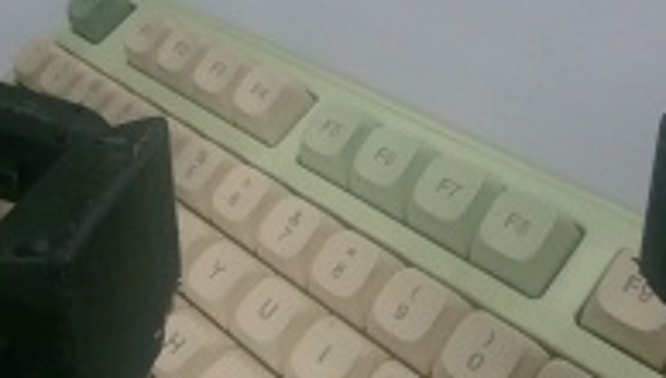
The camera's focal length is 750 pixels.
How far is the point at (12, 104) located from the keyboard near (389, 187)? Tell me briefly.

~0.096 metres

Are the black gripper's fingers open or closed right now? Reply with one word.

Open

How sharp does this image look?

Somewhat blurry and grainy

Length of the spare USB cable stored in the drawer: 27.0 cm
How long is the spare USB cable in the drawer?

27.0 cm

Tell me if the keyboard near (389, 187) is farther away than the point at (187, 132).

No

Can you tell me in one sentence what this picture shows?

A close-up of a pale green keyboard with beige and green keys on a light grey surface, with black gripper parts at the left and right edges.

